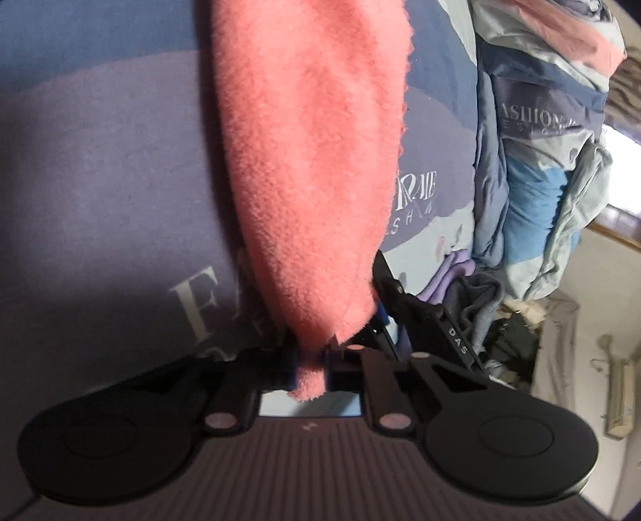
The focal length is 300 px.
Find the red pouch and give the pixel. Not in frame
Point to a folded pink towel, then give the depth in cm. (313,160), 12.2 cm
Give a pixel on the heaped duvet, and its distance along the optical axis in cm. (537,116), 42.0 cm
